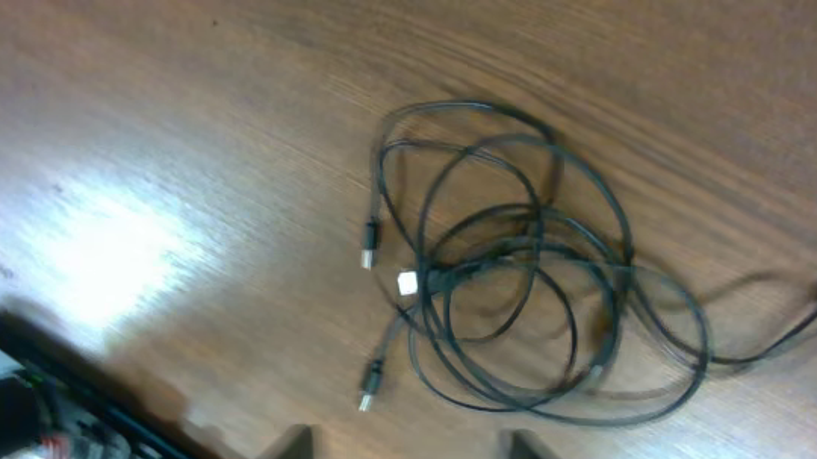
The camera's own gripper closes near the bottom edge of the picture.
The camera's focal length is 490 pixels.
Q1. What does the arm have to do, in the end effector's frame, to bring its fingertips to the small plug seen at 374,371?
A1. Left 2.9 centimeters; down 13.0 centimeters; forward 20.4 centimeters.

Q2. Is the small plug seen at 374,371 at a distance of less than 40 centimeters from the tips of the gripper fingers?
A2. Yes.

